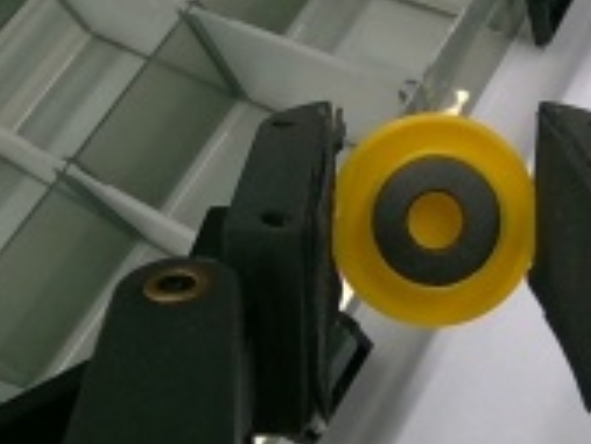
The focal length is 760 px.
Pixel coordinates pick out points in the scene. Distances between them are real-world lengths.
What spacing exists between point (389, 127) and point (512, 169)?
0.63 inches

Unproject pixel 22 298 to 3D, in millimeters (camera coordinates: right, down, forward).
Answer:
(-61, 17, 183)

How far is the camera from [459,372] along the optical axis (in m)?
0.173

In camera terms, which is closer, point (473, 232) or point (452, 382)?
point (473, 232)

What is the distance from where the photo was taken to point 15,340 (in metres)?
0.187

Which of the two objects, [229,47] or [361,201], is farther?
[229,47]

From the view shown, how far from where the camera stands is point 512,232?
91 millimetres

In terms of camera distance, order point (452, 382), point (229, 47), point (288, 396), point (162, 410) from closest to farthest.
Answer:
point (162, 410) → point (288, 396) → point (452, 382) → point (229, 47)

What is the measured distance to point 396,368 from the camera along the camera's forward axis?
17.7cm

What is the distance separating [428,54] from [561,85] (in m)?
0.038

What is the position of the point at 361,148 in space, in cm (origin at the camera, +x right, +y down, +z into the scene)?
(0.8, -0.9, 9.4)

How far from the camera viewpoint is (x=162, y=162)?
20.3cm

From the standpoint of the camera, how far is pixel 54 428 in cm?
7.4

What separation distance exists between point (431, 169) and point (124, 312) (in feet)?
0.135

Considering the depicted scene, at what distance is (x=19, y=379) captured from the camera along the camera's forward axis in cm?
19.5

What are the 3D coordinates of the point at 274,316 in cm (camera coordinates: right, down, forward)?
(-0.2, 0.9, 7.8)

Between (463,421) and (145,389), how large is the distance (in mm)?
121

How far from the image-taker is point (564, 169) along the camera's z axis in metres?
0.088

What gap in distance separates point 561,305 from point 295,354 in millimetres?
34

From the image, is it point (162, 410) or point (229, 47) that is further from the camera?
point (229, 47)

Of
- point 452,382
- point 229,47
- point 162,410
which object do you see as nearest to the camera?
point 162,410

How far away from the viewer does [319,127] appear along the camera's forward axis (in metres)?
0.099

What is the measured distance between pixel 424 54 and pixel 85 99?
0.105 m
